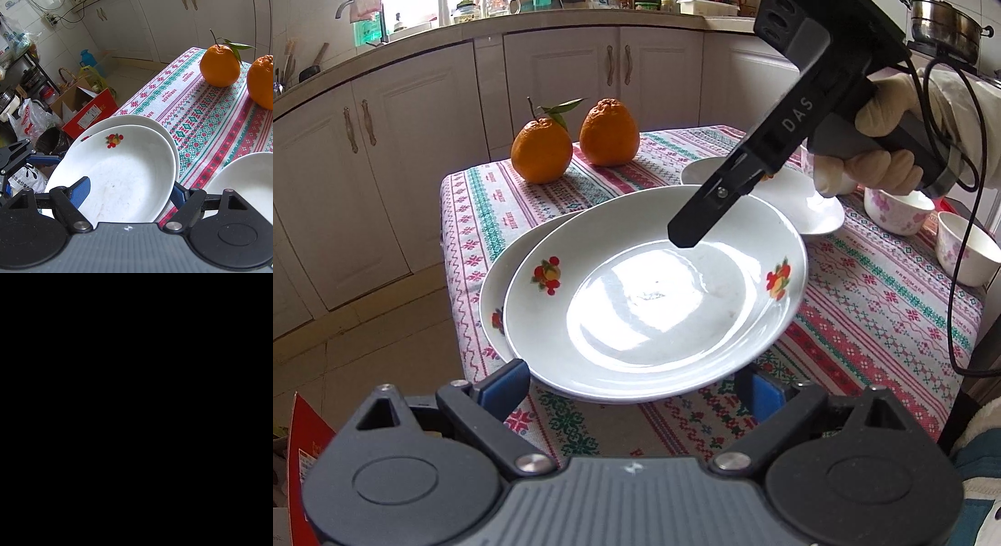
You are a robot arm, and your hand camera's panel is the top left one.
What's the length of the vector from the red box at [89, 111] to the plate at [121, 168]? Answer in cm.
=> I'd say 63.4cm.
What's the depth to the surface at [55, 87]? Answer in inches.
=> Approximately 45.6in.
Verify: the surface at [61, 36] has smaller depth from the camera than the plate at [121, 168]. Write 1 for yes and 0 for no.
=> 0
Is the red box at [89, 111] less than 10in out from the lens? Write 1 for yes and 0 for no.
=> 0
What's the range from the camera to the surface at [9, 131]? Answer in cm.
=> I'd estimate 102.2cm.
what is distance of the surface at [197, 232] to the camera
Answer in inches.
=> About 1.9in from the camera.
